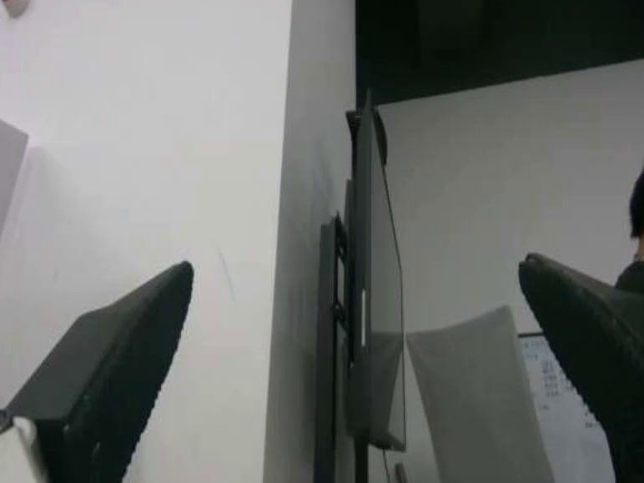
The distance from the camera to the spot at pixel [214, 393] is 85.7cm.
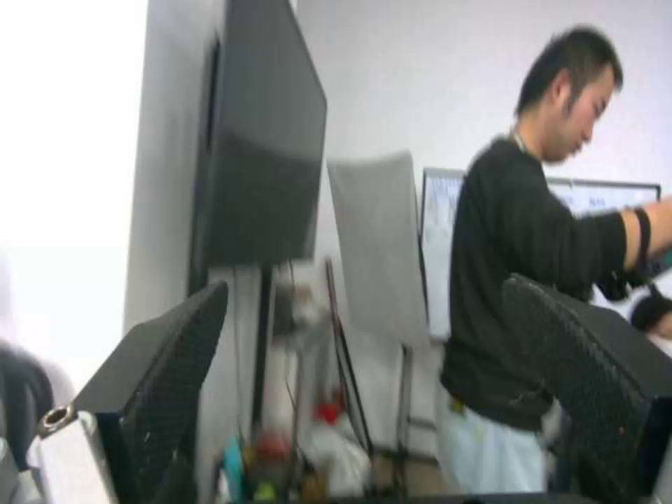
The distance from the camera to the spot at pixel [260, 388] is 139.1cm.
